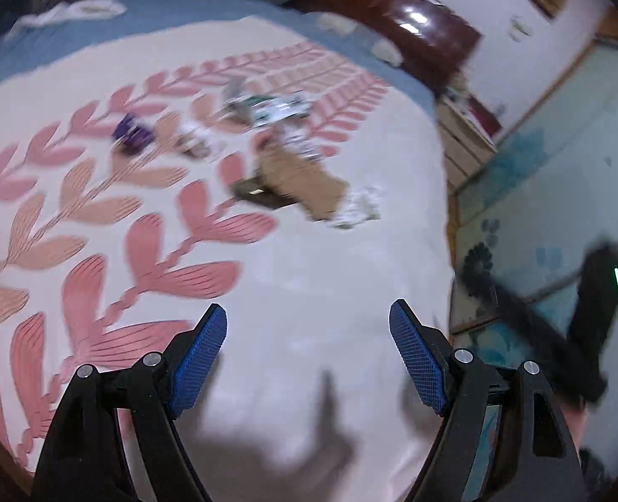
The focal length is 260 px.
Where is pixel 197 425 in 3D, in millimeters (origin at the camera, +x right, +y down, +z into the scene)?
(-64, 102, 115)

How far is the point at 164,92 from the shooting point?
0.289 meters

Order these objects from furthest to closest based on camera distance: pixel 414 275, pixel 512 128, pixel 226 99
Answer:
pixel 512 128 > pixel 226 99 > pixel 414 275

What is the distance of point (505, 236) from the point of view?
3.242 ft

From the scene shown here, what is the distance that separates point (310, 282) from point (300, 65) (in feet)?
1.973

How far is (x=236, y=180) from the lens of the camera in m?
0.265

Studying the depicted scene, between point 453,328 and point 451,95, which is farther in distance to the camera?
point 451,95

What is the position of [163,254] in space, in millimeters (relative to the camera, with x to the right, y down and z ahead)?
(-112, 3, 179)

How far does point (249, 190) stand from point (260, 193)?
1.2 centimetres

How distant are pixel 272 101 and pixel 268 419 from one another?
0.393 m

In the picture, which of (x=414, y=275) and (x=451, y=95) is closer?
(x=414, y=275)

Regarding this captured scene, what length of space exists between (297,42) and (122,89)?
0.651m

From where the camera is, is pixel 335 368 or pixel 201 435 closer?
pixel 201 435

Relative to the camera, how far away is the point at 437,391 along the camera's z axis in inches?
2.51

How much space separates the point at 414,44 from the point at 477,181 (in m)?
1.027

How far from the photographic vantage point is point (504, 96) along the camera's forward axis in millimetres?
1197

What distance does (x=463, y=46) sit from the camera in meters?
1.045

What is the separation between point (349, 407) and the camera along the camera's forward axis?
17.2 cm

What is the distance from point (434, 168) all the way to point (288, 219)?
471 mm

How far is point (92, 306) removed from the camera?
0.402ft

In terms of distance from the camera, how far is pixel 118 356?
0.114 metres

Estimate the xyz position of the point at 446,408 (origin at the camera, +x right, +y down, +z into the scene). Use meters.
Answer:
(0.041, 0.047, 0.058)

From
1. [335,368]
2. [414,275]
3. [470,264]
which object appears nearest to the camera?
[335,368]
